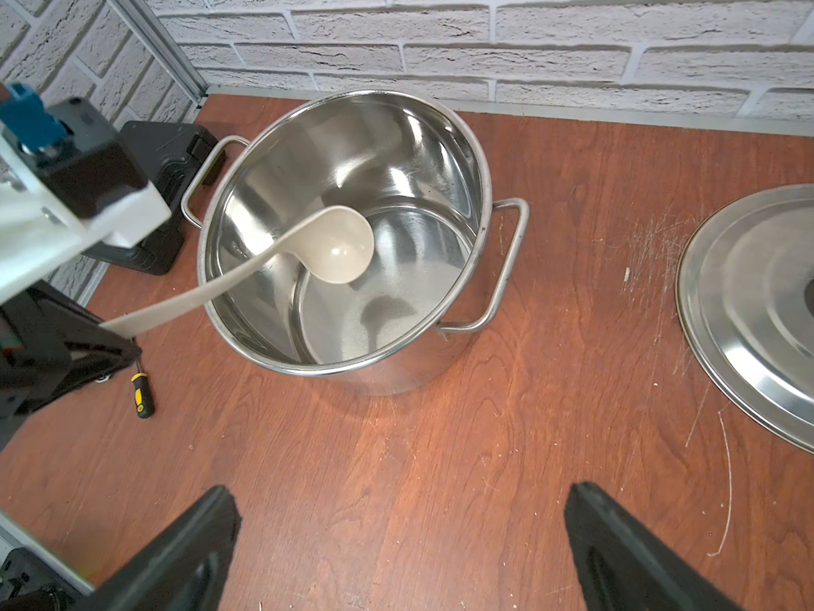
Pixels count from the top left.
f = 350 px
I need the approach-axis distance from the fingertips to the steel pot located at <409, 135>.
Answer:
about 33.9 centimeters
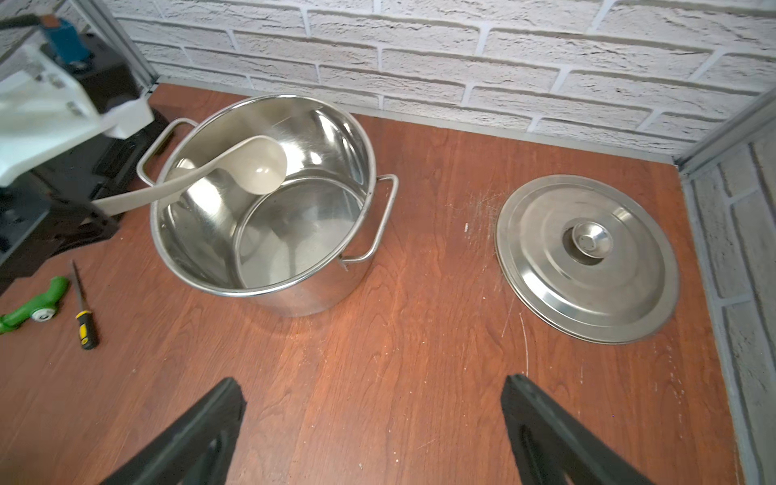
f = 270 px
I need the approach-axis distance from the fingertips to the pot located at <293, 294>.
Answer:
about 17.0 centimeters
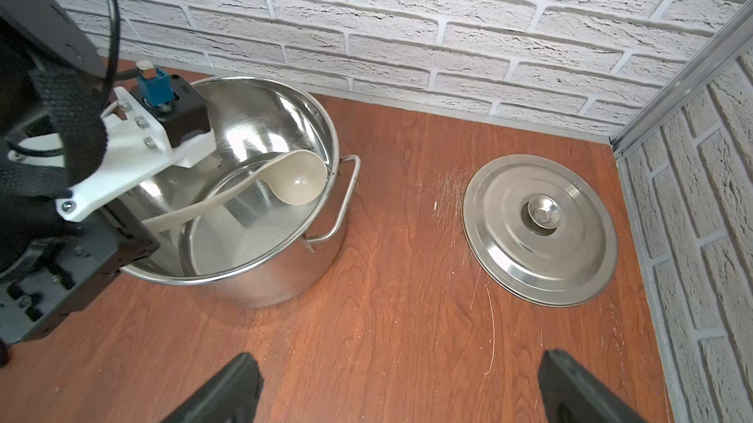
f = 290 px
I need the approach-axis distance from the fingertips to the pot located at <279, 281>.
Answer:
about 20.1 centimeters
